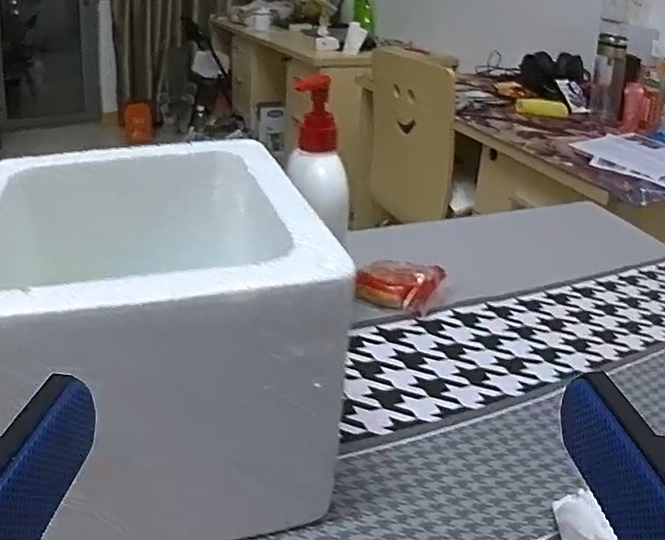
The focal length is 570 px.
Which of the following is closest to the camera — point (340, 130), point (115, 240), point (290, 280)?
point (290, 280)

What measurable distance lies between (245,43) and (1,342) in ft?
9.048

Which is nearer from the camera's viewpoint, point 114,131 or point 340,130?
point 340,130

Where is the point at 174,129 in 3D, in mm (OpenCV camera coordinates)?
(-984, -863, 3342)

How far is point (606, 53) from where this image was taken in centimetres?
114.3

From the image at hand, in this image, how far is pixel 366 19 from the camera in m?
2.495

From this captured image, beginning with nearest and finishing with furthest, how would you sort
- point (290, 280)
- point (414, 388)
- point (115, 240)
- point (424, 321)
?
point (290, 280) < point (115, 240) < point (414, 388) < point (424, 321)

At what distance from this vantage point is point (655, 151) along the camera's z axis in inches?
39.18

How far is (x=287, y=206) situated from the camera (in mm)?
266

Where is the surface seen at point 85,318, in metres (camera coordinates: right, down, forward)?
(-0.085, 0.018, 0.183)

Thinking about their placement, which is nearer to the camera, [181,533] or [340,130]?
[181,533]

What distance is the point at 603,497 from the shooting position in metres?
0.090

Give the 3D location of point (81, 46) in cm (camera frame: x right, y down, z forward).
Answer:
(-170.1, -147.6, 333.2)

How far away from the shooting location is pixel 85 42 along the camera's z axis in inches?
130.89

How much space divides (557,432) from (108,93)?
148.45 inches

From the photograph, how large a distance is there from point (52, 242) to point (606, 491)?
0.321 meters

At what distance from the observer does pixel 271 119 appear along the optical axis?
257.8 centimetres

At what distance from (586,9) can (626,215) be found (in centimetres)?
91.0

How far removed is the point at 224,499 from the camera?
0.253 m

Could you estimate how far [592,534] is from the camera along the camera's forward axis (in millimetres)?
257

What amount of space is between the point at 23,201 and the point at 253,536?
22.9 centimetres

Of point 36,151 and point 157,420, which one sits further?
point 36,151

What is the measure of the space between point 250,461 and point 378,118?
4.178 ft
